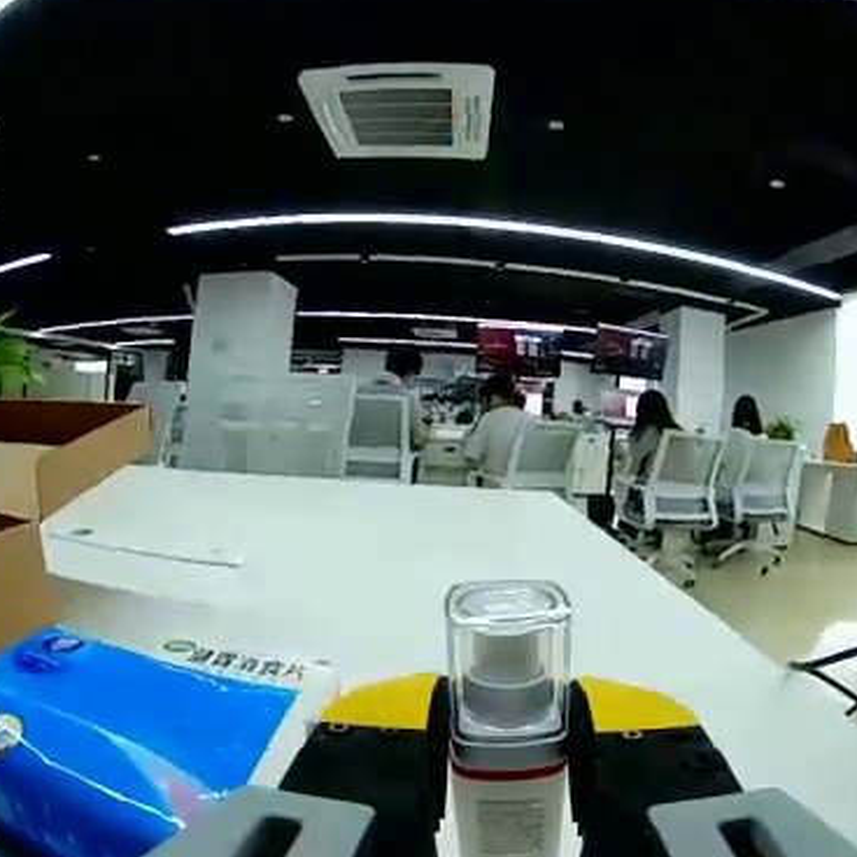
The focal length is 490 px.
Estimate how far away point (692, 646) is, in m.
0.336
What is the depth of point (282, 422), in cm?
110.8
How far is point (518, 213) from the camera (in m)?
3.652
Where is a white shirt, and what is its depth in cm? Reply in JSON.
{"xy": [490, 443], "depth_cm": 277.4}
